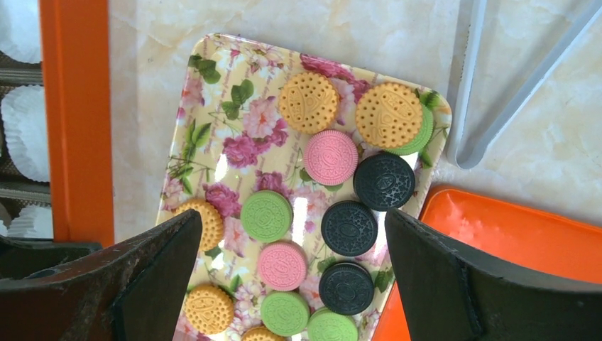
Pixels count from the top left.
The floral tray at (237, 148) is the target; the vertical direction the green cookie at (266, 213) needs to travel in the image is up.
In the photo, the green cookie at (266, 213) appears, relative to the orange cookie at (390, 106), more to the left.
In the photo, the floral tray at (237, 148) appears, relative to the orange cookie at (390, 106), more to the left.
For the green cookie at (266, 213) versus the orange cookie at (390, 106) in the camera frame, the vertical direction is down.
